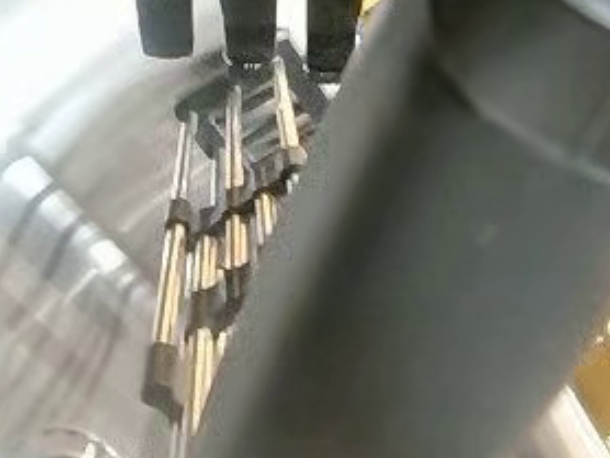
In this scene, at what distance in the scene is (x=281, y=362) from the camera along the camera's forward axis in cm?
6.8

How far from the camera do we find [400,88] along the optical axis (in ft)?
0.181

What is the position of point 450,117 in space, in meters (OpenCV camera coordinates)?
(0.012, -0.009, 0.053)

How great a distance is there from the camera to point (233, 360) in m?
0.078

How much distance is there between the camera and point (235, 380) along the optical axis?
76mm

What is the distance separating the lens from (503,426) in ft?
0.221

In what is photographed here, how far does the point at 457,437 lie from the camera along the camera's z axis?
2.61 inches

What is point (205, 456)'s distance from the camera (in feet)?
0.267

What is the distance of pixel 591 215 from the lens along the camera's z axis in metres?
0.055

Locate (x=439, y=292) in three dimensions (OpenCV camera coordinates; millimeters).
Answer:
(12, 5, 59)

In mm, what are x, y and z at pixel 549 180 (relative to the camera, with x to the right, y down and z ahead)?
(20, -4, 53)

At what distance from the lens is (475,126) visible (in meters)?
0.053
